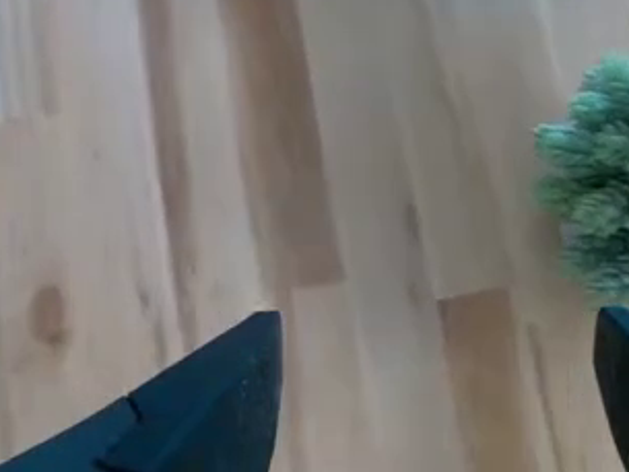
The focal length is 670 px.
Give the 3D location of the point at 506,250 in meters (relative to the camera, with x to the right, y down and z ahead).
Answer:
(0.102, 0.008, 0.347)

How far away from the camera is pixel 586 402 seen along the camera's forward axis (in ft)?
1.088

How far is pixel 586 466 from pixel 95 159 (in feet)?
0.988

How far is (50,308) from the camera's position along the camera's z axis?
0.357m

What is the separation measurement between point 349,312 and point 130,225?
0.405 ft

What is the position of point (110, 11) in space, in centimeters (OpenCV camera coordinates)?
(-11.3, -12.6, 38.4)

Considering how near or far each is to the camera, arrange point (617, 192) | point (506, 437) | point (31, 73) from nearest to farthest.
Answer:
1. point (617, 192)
2. point (506, 437)
3. point (31, 73)

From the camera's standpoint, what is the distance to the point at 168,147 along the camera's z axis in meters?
0.368

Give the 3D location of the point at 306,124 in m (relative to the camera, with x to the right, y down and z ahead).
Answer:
(-0.003, -0.061, 0.366)

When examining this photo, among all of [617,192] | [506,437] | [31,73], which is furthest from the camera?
[31,73]

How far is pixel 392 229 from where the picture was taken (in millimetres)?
353

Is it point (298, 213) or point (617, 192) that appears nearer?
point (617, 192)

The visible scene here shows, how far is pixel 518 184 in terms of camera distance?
353mm

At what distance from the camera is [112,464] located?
63mm

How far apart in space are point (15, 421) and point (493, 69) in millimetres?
310

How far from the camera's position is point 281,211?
14.11 inches

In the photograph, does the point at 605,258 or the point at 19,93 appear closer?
the point at 605,258

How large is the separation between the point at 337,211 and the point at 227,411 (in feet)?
0.915

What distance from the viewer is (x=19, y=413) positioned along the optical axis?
34.9 cm

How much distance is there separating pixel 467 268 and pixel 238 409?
0.278 m

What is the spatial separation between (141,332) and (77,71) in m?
0.149

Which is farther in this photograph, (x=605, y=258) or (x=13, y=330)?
(x=13, y=330)

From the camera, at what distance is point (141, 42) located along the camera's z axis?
0.379 meters
